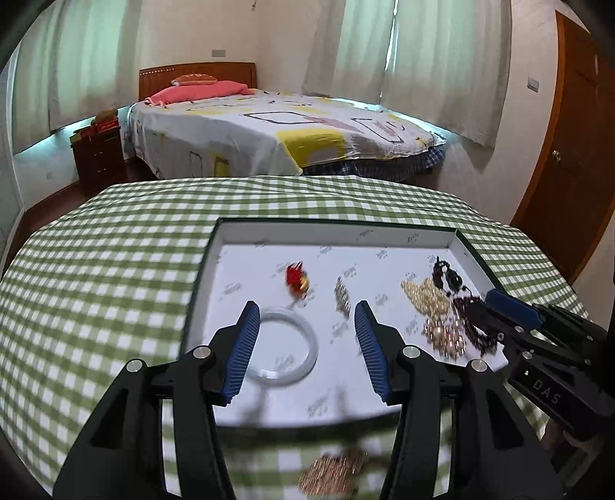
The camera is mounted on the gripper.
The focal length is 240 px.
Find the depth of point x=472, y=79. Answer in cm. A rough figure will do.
Roughly 95 centimeters

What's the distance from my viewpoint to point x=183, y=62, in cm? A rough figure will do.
Roughly 157 centimeters

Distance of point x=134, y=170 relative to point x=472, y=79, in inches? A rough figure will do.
Roughly 107 inches

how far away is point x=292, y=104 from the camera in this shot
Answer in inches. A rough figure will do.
Roughly 41 inches

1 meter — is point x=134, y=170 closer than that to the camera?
No

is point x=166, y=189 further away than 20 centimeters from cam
Yes

